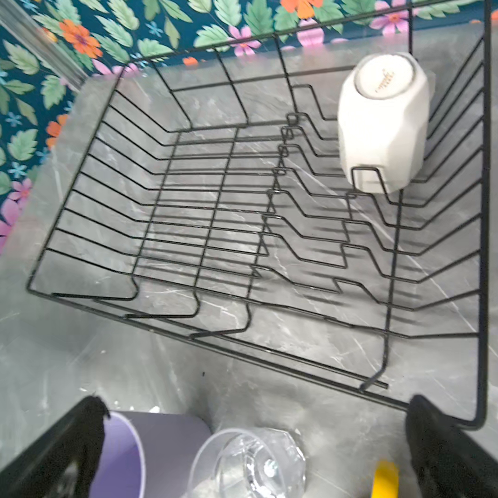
With columns numbered from the right edge, is the column shift that would bring the lilac tumbler @ <151, 444> to the centre positive or negative? negative
Would the lilac tumbler @ <151, 444> have to move rightward in the picture to reach its centre? yes
